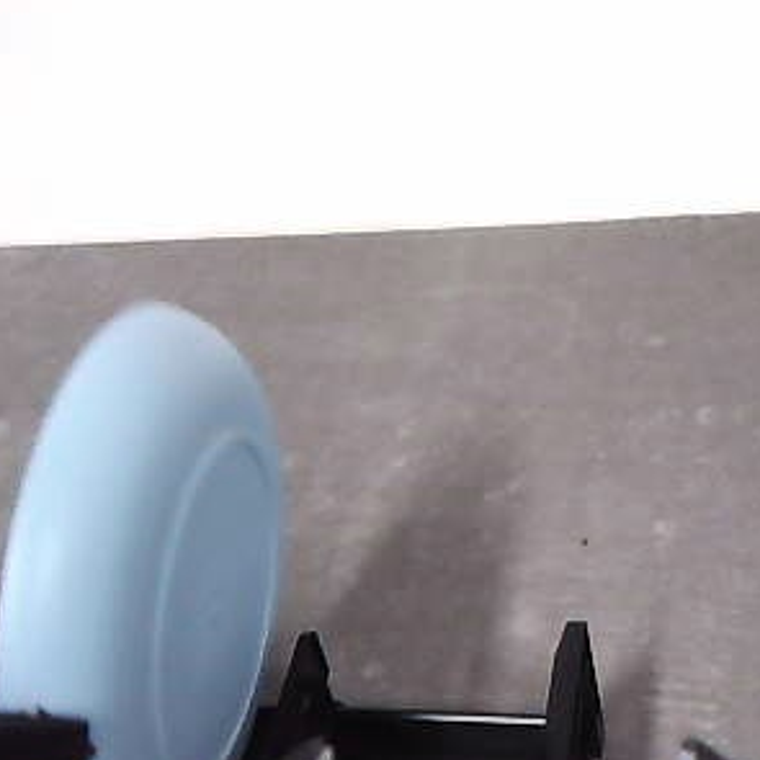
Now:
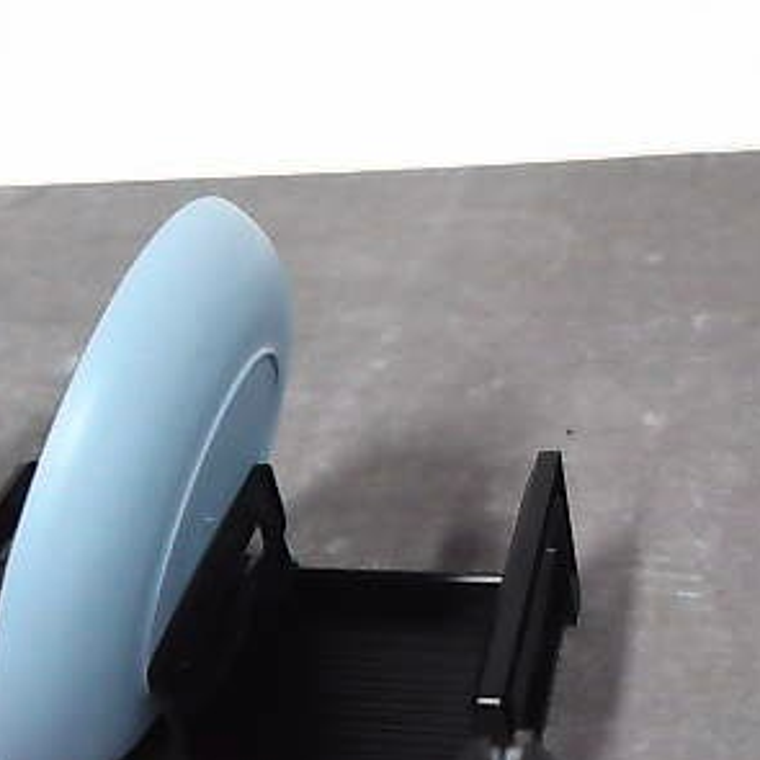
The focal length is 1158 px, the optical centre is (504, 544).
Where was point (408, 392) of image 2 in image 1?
[428, 496]
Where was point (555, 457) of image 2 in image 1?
[582, 623]
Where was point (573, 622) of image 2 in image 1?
[598, 756]
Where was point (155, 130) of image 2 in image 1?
[158, 193]
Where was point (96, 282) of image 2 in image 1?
hidden
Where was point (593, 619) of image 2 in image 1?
[616, 752]
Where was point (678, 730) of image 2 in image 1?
out of view
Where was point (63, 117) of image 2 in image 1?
[65, 181]
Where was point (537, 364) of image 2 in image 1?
[550, 464]
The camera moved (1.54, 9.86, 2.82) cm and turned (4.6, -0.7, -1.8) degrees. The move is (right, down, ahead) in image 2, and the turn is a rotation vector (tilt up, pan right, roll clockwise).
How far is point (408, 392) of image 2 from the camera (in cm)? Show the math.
In image 1: (428, 496)
Lens distortion: small
Corrected for the turn = (428, 496) rotated by (-4.6, 0.7, 1.8) degrees = (442, 587)
Shift in y = 587 - 392 = 195 px
Pixels from centre = 587 - 544 = 43 px
Depth = (focal length * move down - pixels from centre * move ahead) / shift = (1158 * 9.86 - 43 * 2.82) / 195 = (11417.88 - 121.26) / 195 = 11296.62 / 195 = 57.9 cm
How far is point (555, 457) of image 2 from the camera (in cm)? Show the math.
In image 1: (582, 623)
Lens distortion: small
Corrected for the turn = (582, 623) rotated by (-4.6, 0.7, 1.8) degrees = (593, 720)
Shift in y = 720 - 457 = 263 px
Pixels from centre = 720 - 544 = 176 px
Depth = (focal length * move down - pixels from centre * move ahead) / shift = (1158 * 9.86 - 176 * 2.82) / 263 = (11417.88 - 496.32) / 263 = 10921.56 / 263 = 41.5 cm
